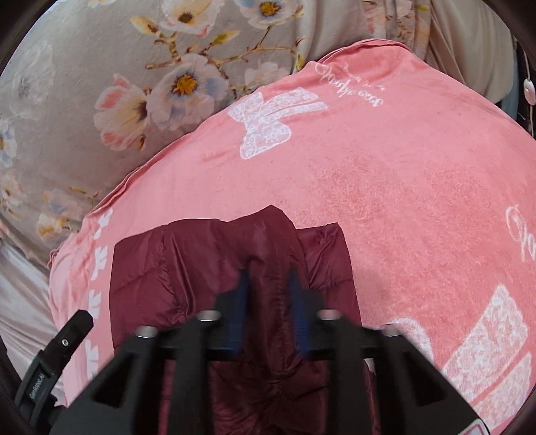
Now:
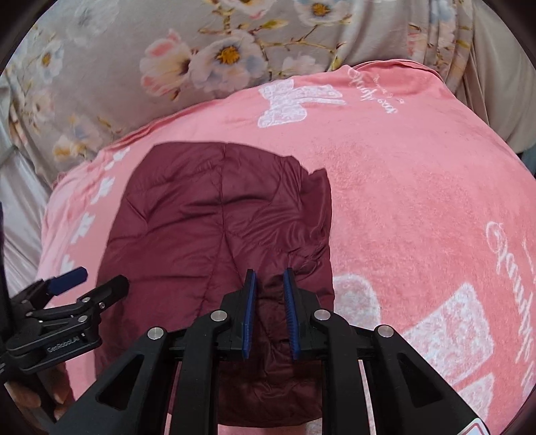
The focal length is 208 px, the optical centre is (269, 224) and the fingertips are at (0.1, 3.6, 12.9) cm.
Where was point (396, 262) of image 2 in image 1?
[437, 291]
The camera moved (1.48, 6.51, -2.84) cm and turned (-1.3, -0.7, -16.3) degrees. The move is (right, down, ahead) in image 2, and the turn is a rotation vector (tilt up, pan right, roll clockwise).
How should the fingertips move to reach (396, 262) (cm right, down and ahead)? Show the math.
Same point in image 1: (437, 291)
Lens distortion: too large to triangulate
Depth ≈ 16.8 cm
Right of the camera ≈ 12.0 cm
Down from the camera ≈ 3.5 cm
Offset = (right, down, depth) - fingertips = (12.0, 3.5, 16.8) - (0.1, 3.6, 12.9) = (11.9, -0.1, 3.9) cm
Between the fingers? no
